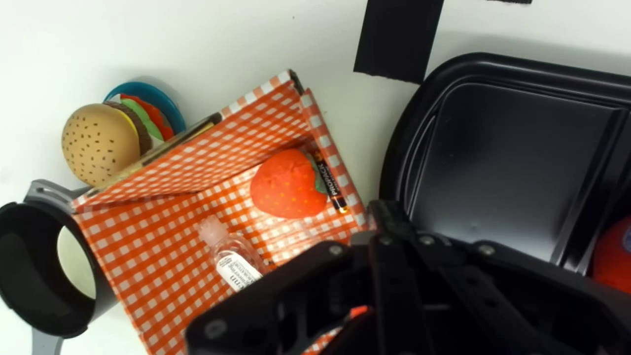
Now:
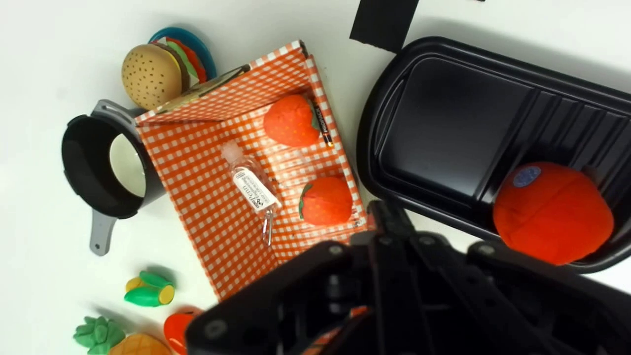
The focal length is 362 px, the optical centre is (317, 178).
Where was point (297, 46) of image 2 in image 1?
[286, 79]
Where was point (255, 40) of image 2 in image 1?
[233, 87]
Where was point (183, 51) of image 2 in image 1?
[143, 108]
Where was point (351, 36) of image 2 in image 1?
[356, 68]
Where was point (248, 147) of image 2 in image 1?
[234, 222]
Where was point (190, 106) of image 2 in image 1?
[145, 178]
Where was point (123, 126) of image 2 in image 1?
[65, 213]
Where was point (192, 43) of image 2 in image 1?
[155, 98]
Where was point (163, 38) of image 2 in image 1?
[117, 96]
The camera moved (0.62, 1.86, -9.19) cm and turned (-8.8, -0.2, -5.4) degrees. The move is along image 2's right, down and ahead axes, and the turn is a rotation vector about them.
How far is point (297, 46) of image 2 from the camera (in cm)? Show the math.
In image 1: (286, 79)
Lens distortion: small
Corrected for the turn = (286, 79) rotated by (8.8, 0.2, 5.4) degrees = (298, 14)
Shift in y = 14 - 46 = -32 px
Pixels from centre = 14 - 178 = -164 px
Depth = (focal length * move down - pixels from centre * move ahead) / shift = (362 * 1.86 - (-164) * (-9.19)) / (-32) = (673.32 - 1507.16) / (-32) = -833.84 / (-32) = 26.1 cm
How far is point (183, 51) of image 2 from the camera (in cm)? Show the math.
In image 1: (143, 108)
Lens distortion: small
Corrected for the turn = (143, 108) rotated by (8.8, 0.2, 5.4) degrees = (147, 31)
Shift in x = 147 - 183 = -36 px
Pixels from centre = 147 - 317 = -170 px
Depth = (focal length * move right - pixels from centre * move ahead) / shift = (362 * 0.62 - (-170) * (-9.19)) / (-36) = (224.44 - 1562.3) / (-36) = -1337.86 / (-36) = 37.2 cm
